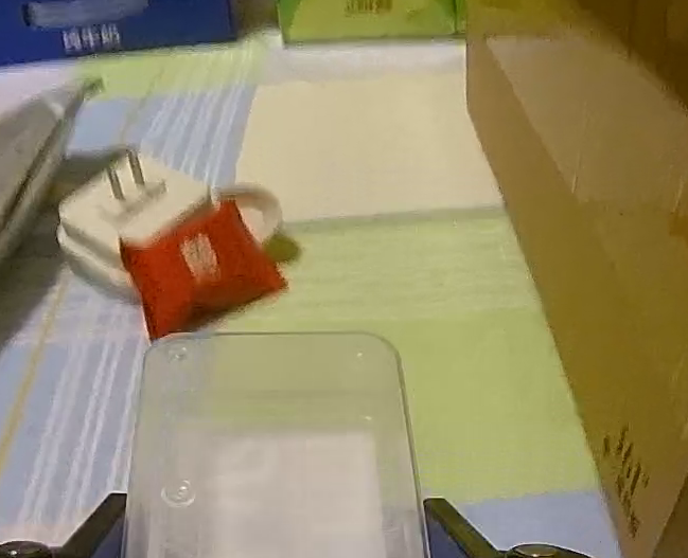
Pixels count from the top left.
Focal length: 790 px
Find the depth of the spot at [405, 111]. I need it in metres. about 0.47 metres
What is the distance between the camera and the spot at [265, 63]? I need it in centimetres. about 54 centimetres
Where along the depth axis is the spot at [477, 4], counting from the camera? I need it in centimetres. about 39 centimetres
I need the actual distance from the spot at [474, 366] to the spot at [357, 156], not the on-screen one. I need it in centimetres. about 17 centimetres
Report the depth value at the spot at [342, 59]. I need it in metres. about 0.54 metres
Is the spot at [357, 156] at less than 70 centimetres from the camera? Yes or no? yes
